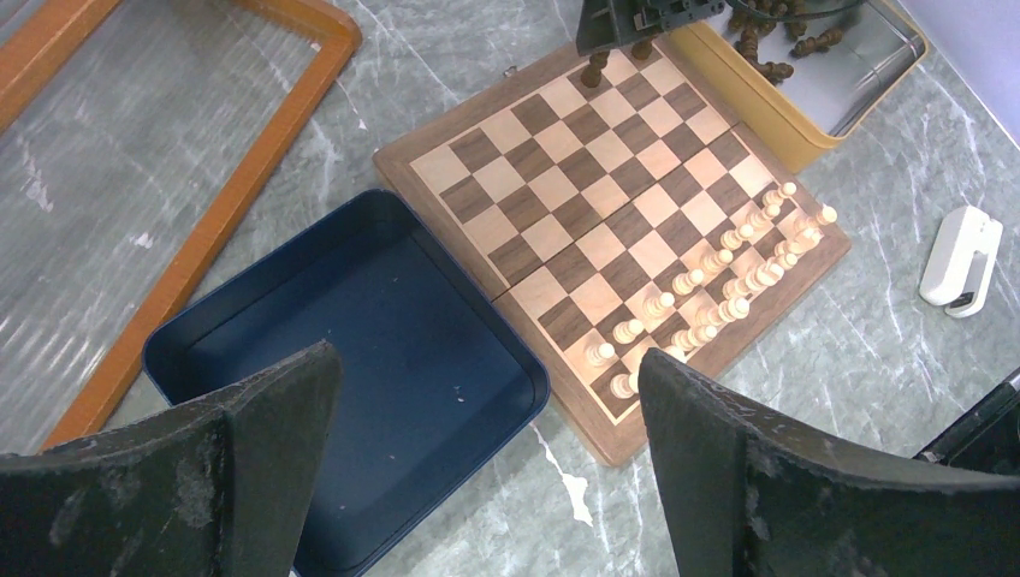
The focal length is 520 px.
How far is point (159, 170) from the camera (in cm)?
38.3
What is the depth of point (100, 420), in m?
0.316
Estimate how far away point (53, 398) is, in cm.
32.9
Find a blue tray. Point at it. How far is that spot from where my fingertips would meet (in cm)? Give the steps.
Where the fingertips would meet: at (487, 352), depth ≈ 14.9 cm
Blue tray: at (396, 313), depth ≈ 38.1 cm
Ahead = object depth − fingertip depth = 38.1 − 14.9 = 23.2 cm
Right of the fingertips ≈ -7.6 cm
Down from the fingertips ≈ -0.2 cm
Straight-line distance = √(ahead² + right² + down²) = √(23.2² + (-7.6)² + (-0.2)²) = 24.4 cm
